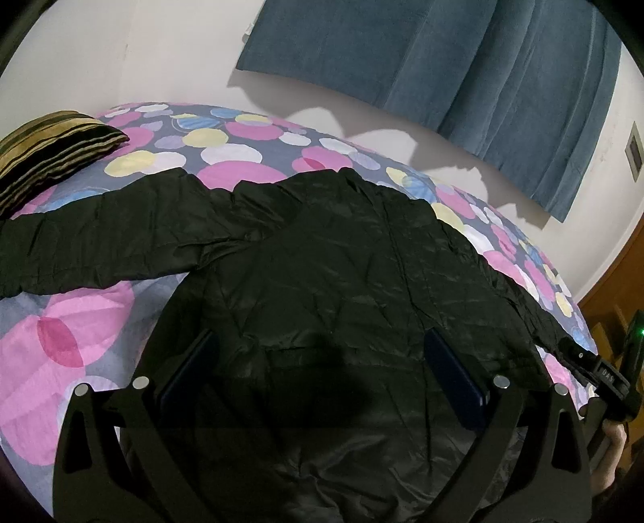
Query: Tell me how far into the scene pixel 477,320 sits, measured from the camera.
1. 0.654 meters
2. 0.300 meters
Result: 2
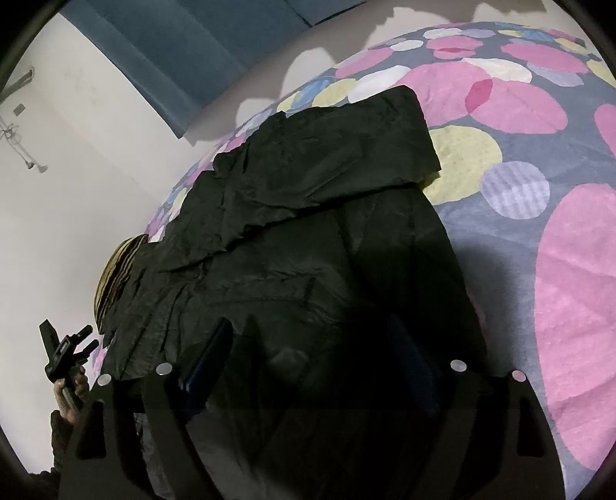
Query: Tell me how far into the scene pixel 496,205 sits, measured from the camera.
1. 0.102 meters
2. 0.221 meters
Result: 1
